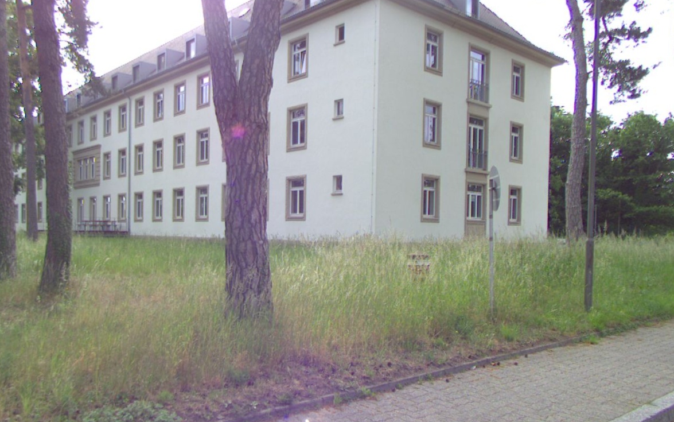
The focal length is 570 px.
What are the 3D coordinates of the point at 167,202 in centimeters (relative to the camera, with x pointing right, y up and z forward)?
(-1192, 58, 3872)

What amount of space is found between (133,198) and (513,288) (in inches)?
1513

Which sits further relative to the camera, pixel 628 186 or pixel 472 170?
pixel 628 186

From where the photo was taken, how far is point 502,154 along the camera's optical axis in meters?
33.9

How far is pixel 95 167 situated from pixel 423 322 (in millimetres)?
46218

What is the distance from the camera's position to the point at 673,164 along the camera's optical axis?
245 feet

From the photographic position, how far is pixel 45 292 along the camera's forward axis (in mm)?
8516

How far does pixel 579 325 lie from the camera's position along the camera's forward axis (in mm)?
8308

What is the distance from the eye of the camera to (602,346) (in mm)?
7636

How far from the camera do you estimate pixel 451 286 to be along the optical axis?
24.8 ft

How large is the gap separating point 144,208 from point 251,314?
126ft

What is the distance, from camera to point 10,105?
32.6 ft

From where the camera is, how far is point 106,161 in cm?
4643

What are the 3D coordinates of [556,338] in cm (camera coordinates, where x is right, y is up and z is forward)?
(270, -156, 761)

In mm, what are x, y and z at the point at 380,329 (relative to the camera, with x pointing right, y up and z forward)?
(443, -1215, 6167)

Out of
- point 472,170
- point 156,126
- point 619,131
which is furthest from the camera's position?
point 619,131

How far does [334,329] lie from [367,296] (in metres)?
0.90

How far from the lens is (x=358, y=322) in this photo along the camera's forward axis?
6.32 m

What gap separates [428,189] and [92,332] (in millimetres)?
24812

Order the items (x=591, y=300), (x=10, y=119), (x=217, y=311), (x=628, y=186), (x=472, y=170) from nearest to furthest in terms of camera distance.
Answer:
(x=217, y=311), (x=591, y=300), (x=10, y=119), (x=472, y=170), (x=628, y=186)

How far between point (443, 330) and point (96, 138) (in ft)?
153

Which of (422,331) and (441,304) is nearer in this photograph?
(422,331)

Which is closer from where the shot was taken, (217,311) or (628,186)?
(217,311)
